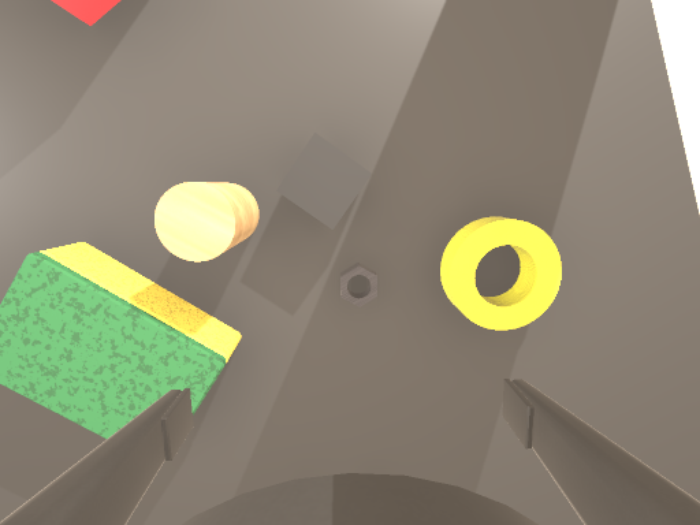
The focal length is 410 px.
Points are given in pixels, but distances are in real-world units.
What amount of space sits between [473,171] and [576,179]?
56 millimetres

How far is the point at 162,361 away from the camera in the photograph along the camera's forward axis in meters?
0.188

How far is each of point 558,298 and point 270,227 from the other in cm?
16.4

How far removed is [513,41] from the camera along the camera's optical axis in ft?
0.677

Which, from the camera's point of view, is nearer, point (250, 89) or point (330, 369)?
point (250, 89)

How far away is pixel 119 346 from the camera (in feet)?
0.610

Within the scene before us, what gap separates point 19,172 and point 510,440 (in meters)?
0.305

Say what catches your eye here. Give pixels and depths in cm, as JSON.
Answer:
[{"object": "sponge", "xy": [103, 339], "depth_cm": 18.5}, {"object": "cylinder", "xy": [205, 219], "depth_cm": 16.3}]

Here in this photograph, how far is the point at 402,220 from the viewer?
22.0cm

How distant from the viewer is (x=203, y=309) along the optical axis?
225mm

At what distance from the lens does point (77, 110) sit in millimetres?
204

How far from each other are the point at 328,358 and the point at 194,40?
17.7 centimetres

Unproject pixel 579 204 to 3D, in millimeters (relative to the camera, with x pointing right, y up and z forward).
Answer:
(123, 31, 223)

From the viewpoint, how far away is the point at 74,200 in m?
0.212

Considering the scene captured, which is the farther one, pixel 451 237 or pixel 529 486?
pixel 529 486

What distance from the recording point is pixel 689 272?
23.3 cm

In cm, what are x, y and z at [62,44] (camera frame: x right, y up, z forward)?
(-13.8, 10.4, 19.8)

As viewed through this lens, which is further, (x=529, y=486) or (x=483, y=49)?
(x=529, y=486)
